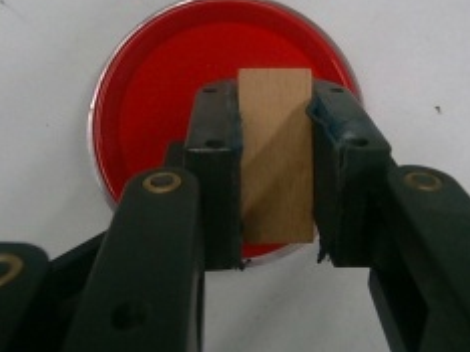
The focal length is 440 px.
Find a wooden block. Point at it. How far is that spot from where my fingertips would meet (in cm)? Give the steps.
Where the fingertips would meet: pixel (266, 126), depth ≈ 10.8 cm
Wooden block: pixel (274, 89), depth ≈ 10.0 cm
Forward = object depth - fingertip depth = 10.0 - 10.8 = -0.8 cm
Right of the fingertips ≈ 0.1 cm
Down from the fingertips ≈ -0.8 cm
Distance = sqrt(forward^2 + right^2 + down^2) = sqrt((-0.8)^2 + 0.1^2 + (-0.8)^2) = 1.1 cm
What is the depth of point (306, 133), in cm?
10.1
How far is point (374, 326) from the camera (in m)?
0.13
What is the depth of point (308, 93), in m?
0.10
